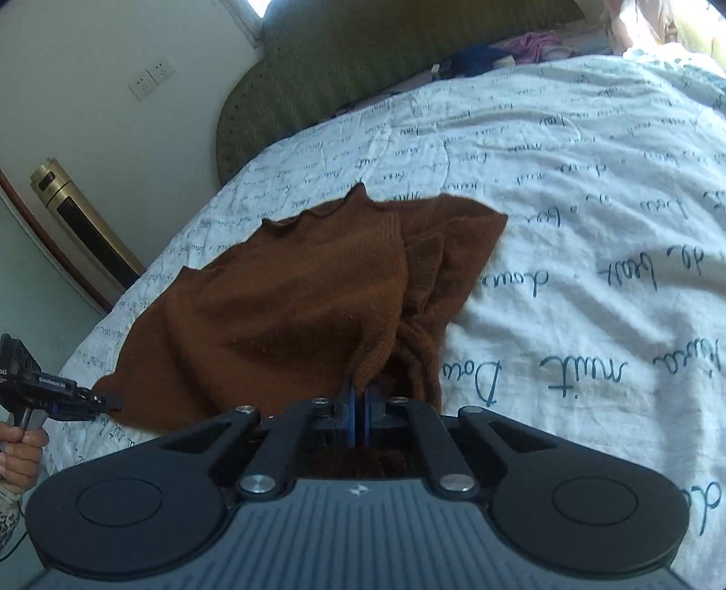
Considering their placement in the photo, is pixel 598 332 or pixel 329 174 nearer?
pixel 598 332

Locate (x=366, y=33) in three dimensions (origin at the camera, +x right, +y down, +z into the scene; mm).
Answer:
(35, -1002, 976)

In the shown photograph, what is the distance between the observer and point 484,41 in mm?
1096

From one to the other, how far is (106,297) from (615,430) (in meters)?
1.621

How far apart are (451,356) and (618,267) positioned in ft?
0.374

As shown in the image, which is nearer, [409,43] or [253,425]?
[253,425]

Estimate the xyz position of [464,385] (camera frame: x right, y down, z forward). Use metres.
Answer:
(0.055, 0.042, 0.165)

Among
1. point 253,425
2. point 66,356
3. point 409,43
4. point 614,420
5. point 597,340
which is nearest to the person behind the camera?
point 253,425

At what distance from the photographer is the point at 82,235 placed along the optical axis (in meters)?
0.837

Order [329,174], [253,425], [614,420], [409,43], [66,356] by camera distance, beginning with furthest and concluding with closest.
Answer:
[409,43], [66,356], [329,174], [614,420], [253,425]

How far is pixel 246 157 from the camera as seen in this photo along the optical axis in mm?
1103

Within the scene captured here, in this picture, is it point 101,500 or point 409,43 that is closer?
point 101,500

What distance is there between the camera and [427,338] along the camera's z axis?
0.182 m

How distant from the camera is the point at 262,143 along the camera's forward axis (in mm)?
1096

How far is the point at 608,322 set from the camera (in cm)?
14.1

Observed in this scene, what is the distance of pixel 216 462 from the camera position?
0.060 meters

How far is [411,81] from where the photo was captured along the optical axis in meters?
1.070

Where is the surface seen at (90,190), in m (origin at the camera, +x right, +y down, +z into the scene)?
(-1.030, -0.433, 0.964)

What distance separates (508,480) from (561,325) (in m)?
0.133

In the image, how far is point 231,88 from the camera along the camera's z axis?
0.990 metres

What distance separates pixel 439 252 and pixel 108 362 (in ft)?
1.758

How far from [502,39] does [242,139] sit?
124.7cm

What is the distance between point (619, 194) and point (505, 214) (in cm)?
9.5
